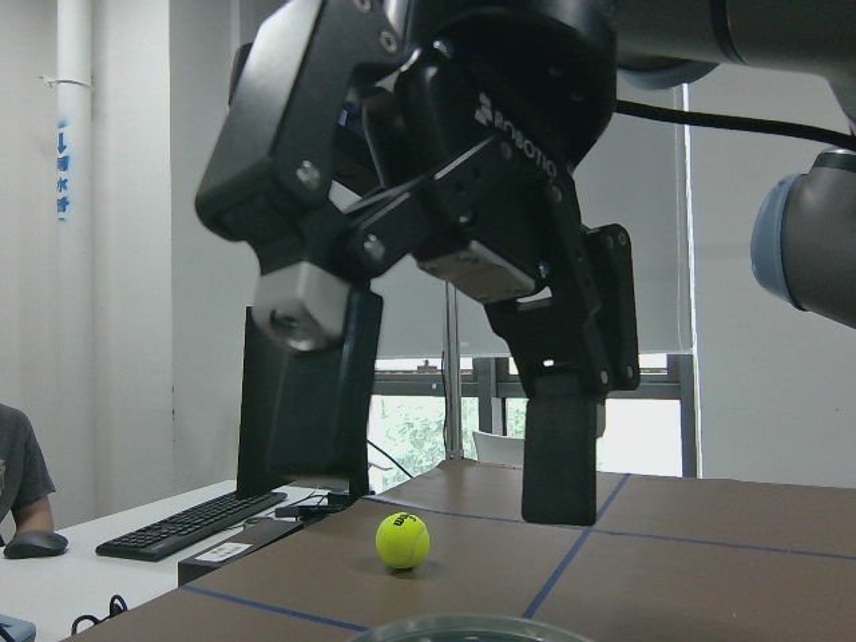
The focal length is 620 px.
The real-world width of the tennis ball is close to 6.5 cm.
